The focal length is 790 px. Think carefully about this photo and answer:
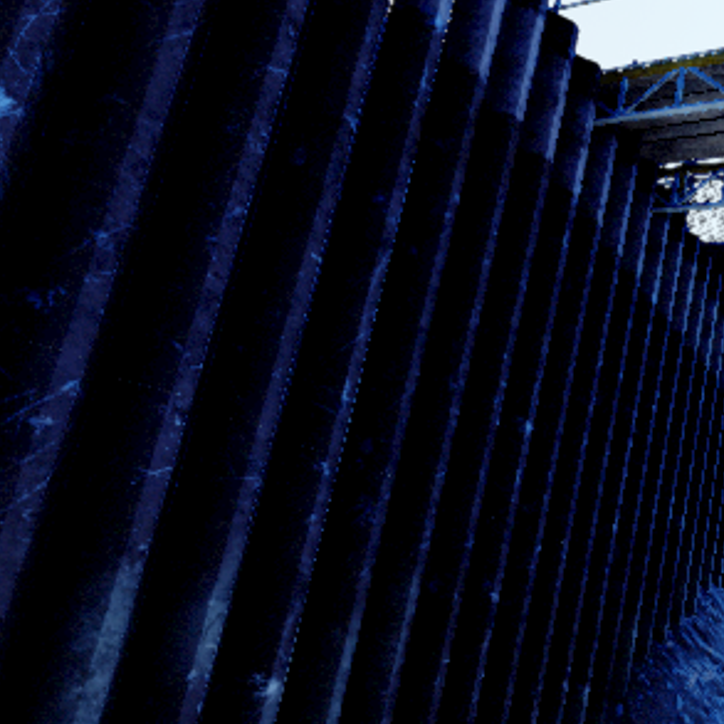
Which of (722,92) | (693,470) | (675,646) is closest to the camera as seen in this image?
(722,92)

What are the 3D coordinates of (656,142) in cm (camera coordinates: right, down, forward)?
(288, -213, 751)

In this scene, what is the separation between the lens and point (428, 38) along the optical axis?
506 cm

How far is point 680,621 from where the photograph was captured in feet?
28.9

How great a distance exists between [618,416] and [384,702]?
4.00m

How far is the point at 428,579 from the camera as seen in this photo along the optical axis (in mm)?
5285

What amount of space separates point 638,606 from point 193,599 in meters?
5.60

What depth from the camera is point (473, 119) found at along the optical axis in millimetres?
5402

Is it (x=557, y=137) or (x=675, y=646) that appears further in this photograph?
(x=675, y=646)

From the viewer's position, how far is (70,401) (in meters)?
3.38

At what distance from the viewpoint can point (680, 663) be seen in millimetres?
8183

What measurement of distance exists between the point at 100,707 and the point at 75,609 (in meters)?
0.42

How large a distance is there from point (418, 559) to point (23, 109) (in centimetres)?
314

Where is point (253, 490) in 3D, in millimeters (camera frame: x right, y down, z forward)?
(-497, 646, 4024)

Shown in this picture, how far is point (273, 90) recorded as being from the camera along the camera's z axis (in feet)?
13.6

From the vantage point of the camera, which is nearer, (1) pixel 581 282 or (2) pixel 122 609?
(2) pixel 122 609

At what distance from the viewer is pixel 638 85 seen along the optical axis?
6867mm

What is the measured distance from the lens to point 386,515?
498 centimetres

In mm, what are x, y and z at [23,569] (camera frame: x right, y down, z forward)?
(-1238, 807, 3263)

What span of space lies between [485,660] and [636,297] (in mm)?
3900

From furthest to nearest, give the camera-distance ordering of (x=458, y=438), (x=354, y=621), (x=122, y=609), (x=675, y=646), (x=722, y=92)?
(x=675, y=646) → (x=722, y=92) → (x=458, y=438) → (x=354, y=621) → (x=122, y=609)

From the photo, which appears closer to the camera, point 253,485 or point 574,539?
point 253,485

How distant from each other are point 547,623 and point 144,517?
3949 millimetres
